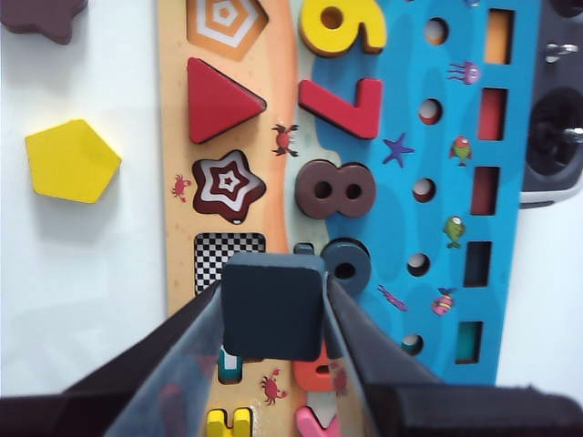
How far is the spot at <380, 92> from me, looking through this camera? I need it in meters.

Approx. 0.193 meters

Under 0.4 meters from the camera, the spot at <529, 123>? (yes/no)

Yes

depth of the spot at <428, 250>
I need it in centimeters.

Approx. 21.8 centimeters

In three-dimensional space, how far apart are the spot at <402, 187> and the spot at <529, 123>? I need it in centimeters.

Approx. 7.9 centimeters

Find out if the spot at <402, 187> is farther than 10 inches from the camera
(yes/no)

No

